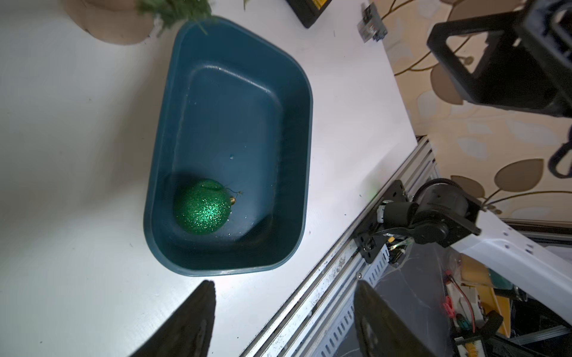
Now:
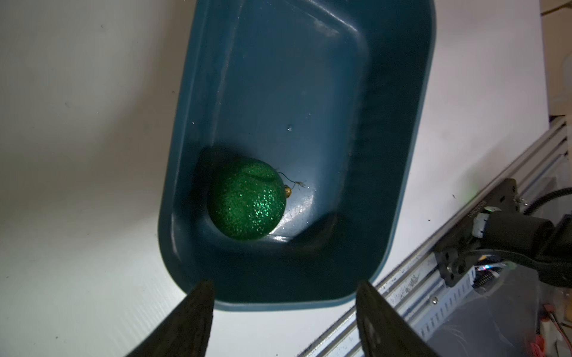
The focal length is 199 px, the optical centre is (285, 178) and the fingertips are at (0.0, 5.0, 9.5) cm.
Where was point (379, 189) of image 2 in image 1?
[295, 191]
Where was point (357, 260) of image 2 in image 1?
[285, 241]
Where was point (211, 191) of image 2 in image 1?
[177, 201]
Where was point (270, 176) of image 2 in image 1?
[217, 187]
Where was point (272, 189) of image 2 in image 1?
[219, 195]
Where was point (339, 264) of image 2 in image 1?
[274, 247]
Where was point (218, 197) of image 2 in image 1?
[181, 203]
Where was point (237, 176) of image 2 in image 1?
[194, 188]
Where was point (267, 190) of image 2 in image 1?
[215, 196]
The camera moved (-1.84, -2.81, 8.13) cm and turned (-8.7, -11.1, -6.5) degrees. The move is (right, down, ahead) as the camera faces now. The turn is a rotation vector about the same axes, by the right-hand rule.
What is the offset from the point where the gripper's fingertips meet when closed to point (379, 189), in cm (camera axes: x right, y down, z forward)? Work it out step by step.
In image 1: (295, 191)
Lens distortion: small
Corrected for the turn = (295, 191) rotated by (8.7, 11.1, 6.5) degrees = (335, 164)
Disparity in x = 335 − 379 = -44 px
Pixels from centre = 335 − 285 = 50 px
Depth = (focal length × move right − pixels from centre × move ahead) / disparity = (199 × (-1.84) − 50 × 8.13) / (-44) = (-366.16 − 406.5) / (-44) = -772.66 / (-44) = 17.6 cm
Right of the camera = (x − centre x) × depth / focal length = (379 − 285) × 17.6 / 199 = 8.3 cm
Down from the camera = (y − centre y) × depth / focal length = (189 − 178) × 17.6 / 199 = 1.0 cm
Offset = (right, down, depth) − fingertips = (8.3, 1.0, 17.6) − (0.0, 5.0, 9.5) = (8.3, -4.0, 8.1) cm
Between the fingers? no
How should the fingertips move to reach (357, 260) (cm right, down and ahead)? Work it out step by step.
In image 1: (285, 241)
Lens distortion: small
Corrected for the turn = (285, 241) rotated by (8.7, 11.1, 6.5) degrees = (318, 212)
Disparity in y = 212 − 260 = -48 px
Pixels from centre = 212 − 178 = 34 px
Depth = (focal length × move down − pixels from centre × move ahead) / disparity = (199 × (-2.81) − 34 × 8.13) / (-48) = (-559.19 − 276.42) / (-48) = -835.61 / (-48) = 17.4 cm
Right of the camera ≈ 6.3 cm
Down from the camera ≈ 6.8 cm
Offset = (right, down, depth) − fingertips = (6.3, 6.8, 17.4) − (0.0, 5.0, 9.5) = (6.3, 1.8, 7.9) cm
Between the fingers? no
